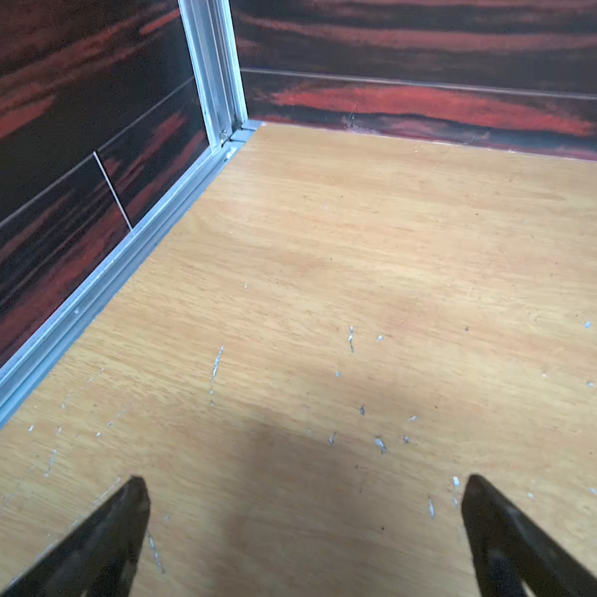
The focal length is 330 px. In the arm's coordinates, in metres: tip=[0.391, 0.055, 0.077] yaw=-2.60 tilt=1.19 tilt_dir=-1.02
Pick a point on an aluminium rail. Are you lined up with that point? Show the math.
Aluminium rail: pixel (42, 357)
Where the gripper would land if lowered straight down: (295, 532)
Offset right in the image: about -0.205 m
Offset up in the image: about 0.120 m
Image right, in the arm's axes = (cos(yaw), sin(yaw)) = (cos(-2.60), sin(-2.60)) = (-0.857, -0.516)
Image up, in the arm's axes = (-sin(yaw), cos(yaw)) = (0.516, -0.857)
Move = offset right * image right + offset up * image up = -0.205 * (-0.857, -0.516) + 0.120 * (0.516, -0.857) = (0.238, 0.003) m
Target = tip + move = (0.391, 0.055) + (0.238, 0.003) = (0.629, 0.058) m
Length of the move = sqrt(0.238^2 + 0.003^2) = 0.238 m
Lined up (within 0.02 m)? 0.238 >= 0.02, so no
